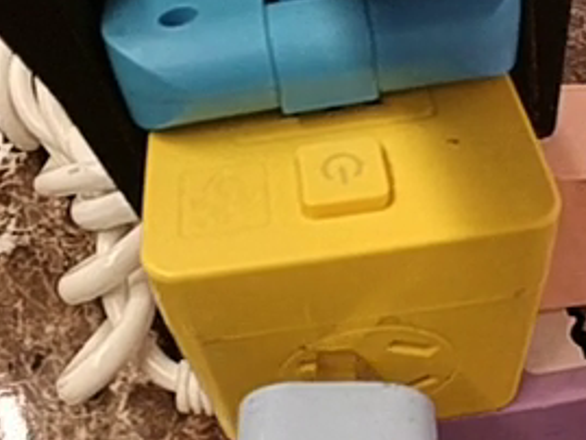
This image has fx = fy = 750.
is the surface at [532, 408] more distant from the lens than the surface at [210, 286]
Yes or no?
yes
